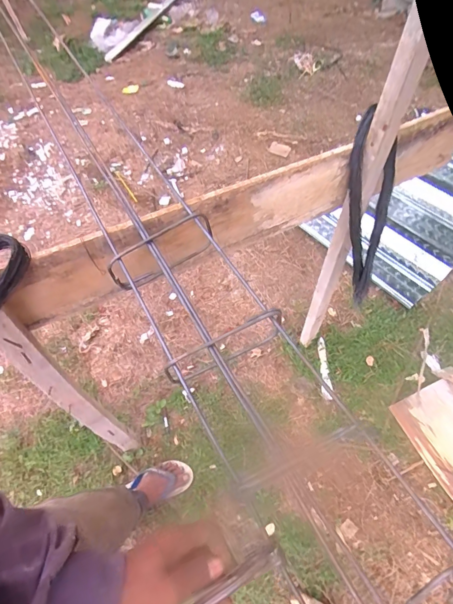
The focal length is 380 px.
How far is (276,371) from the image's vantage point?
1351 millimetres

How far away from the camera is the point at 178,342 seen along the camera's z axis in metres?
1.443

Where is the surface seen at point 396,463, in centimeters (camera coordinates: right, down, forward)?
(53.4, 50.9, 119.9)

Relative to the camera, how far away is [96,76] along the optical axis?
2.338 metres

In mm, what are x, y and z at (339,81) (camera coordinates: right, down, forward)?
(652, -1273, 2203)

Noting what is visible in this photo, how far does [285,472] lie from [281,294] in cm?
65.5

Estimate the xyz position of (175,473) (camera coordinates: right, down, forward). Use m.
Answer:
(-0.161, 0.539, 1.196)

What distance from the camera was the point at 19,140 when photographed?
2071 mm

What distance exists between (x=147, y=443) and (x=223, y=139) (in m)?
1.599

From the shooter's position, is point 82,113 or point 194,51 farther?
point 194,51

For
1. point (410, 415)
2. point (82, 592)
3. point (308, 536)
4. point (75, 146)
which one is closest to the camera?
point (82, 592)

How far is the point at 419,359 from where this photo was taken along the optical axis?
135.4 cm

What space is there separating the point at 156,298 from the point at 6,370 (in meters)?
0.618

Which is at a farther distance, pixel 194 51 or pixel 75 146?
pixel 194 51

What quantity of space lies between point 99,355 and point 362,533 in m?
1.049

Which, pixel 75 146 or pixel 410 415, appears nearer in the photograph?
pixel 410 415

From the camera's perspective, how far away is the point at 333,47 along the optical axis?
7.762ft

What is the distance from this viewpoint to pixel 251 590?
40.72 inches

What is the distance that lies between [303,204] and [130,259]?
0.375 metres

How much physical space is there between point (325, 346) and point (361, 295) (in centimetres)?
50.1

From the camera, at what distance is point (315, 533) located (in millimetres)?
1097

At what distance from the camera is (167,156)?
2039mm

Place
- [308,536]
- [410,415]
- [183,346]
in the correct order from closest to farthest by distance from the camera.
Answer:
[308,536] → [410,415] → [183,346]
